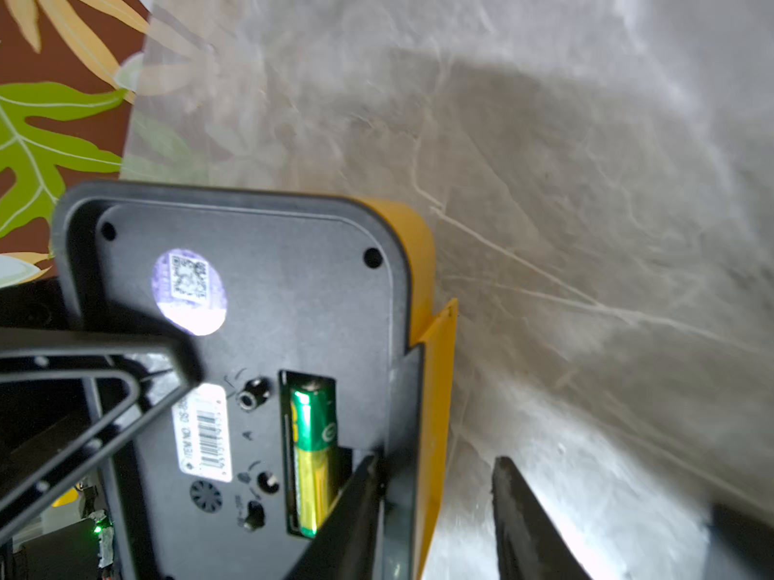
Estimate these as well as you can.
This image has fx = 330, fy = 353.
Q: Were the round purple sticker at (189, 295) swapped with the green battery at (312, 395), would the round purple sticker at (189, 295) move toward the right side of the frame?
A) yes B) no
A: A
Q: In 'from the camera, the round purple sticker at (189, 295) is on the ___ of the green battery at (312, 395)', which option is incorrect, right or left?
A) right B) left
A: A
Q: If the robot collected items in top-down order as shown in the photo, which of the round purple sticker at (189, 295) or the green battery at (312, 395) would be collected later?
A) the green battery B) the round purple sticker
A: A
